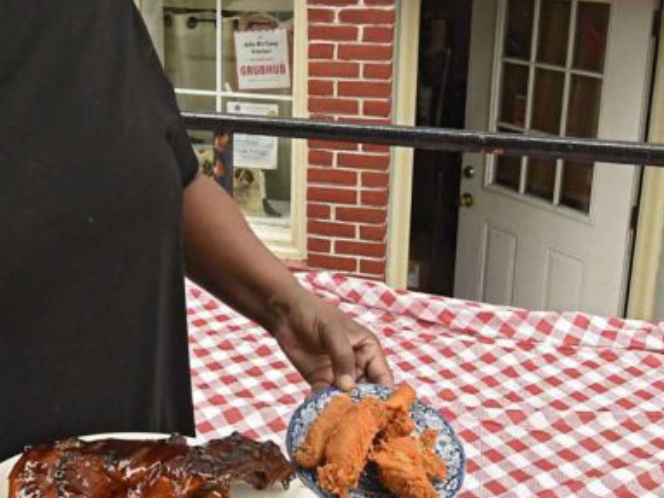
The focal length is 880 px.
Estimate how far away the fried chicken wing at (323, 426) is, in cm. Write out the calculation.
Edges: (345, 392), (303, 468)
Physical span ~ 13.3 cm
Span in pixels = sqrt((345 - 303)**2 + (468 - 392)**2) = 87 px
Distance from the camera = focal length * physical span / span in pixels = 880 * 13.3 / 87 = 134.5 cm
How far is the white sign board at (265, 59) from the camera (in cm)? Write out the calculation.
Edges: (259, 20), (259, 91)
Physical span ~ 34.7 cm
Span in pixels = 91 - 20 = 71 px
Distance from the camera = focal length * physical span / span in pixels = 880 * 34.7 / 71 = 430.1 cm
